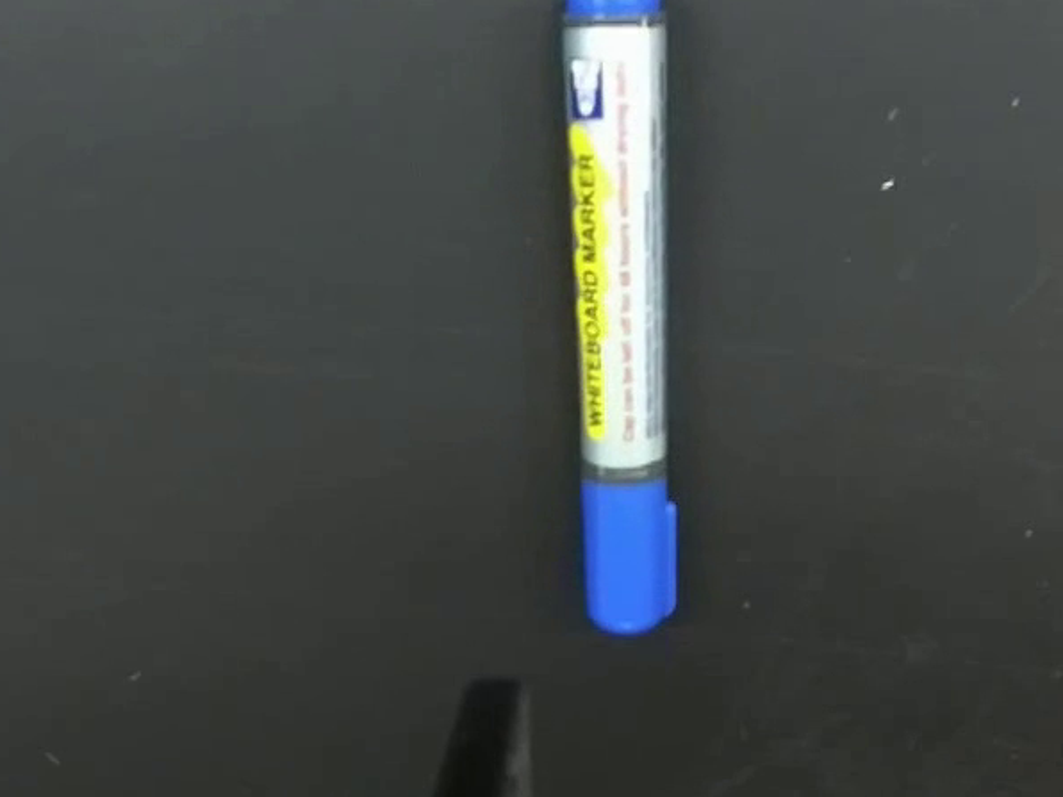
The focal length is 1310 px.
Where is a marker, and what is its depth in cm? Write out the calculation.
Pixel: (626, 293)
Edge pixels: (574, 309), (666, 307)
Apparent size = sqrt((666 - 574)^2 + (309 - 307)^2) = 92 px
Real size: about 1.8 cm
Distance = focal length * real size / apparent size = 1310 * 1.8 / 92 = 25.6 cm
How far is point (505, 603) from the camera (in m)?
0.297
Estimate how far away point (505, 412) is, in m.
0.277
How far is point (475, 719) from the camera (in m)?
0.143
